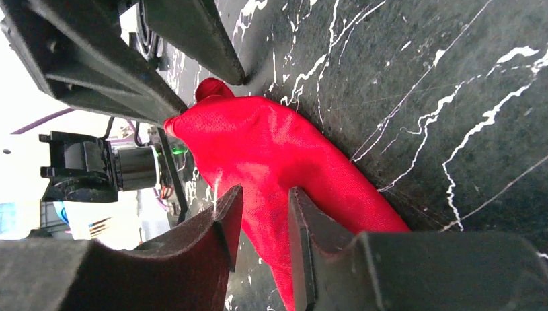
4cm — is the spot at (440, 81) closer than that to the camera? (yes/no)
No.
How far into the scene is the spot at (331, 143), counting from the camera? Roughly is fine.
13cm.
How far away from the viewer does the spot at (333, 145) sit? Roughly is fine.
13cm.
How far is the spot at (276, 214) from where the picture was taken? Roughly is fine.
15cm.
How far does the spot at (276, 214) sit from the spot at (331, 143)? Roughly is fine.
5cm.
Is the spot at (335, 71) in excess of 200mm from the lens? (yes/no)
No.
